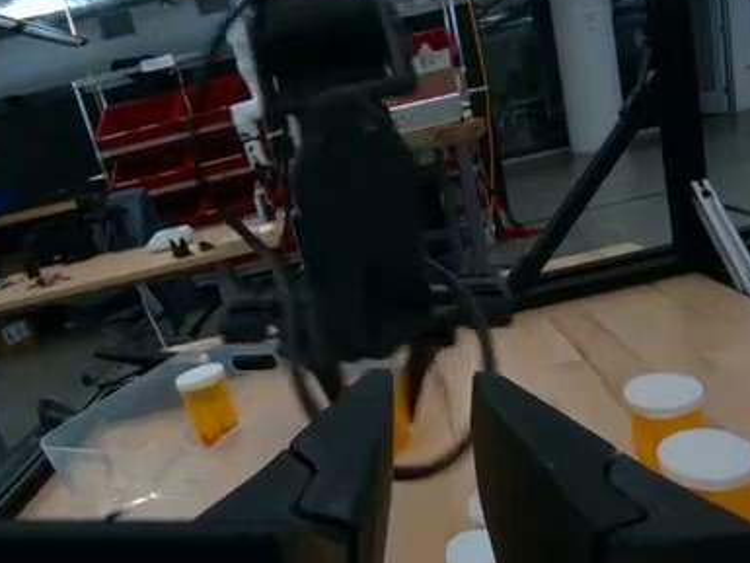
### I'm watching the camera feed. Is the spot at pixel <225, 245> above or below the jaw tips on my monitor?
Above.

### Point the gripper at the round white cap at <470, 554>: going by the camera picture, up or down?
Down.

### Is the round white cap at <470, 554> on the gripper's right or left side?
Right.

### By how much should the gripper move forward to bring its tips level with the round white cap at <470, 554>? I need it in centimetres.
About 13.1 cm.

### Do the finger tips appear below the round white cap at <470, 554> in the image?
No.

